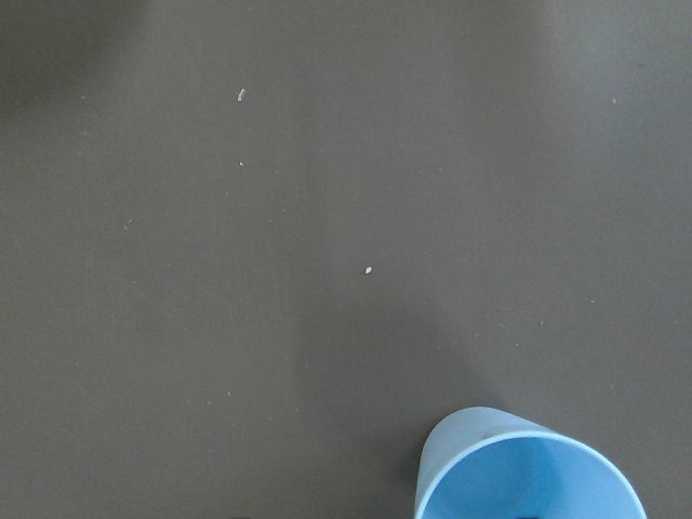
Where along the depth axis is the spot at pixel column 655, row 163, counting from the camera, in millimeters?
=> It's 250 mm away.
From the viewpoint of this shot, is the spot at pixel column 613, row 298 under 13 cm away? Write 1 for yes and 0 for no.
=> 0
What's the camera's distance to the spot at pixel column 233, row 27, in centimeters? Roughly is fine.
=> It's roughly 27 cm from the lens.
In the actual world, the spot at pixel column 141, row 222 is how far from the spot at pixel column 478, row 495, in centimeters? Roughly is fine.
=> About 22 cm.
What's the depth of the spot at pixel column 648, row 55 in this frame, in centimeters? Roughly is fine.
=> 25 cm, roughly.
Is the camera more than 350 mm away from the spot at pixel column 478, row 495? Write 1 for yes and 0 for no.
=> 0
